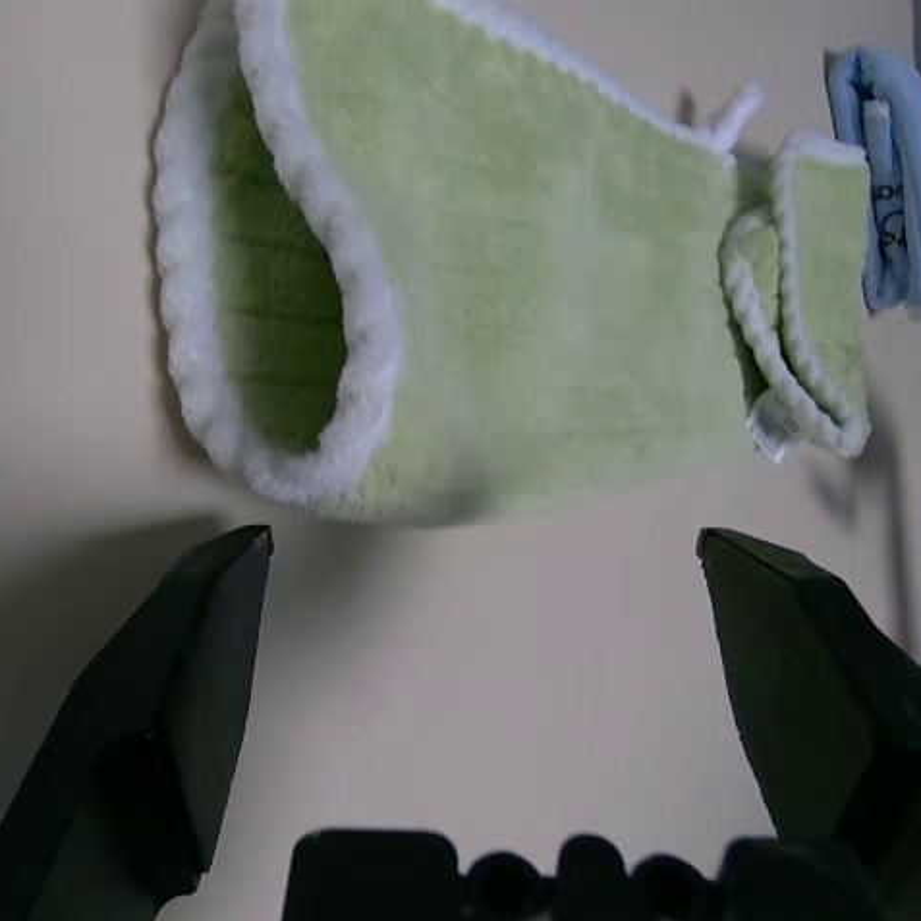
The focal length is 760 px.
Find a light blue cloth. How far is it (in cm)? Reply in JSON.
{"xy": [883, 105], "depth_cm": 45.3}
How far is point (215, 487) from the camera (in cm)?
15.2
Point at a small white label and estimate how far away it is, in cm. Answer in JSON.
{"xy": [771, 419], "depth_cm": 27.8}
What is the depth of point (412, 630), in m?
0.191
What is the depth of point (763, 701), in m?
0.099
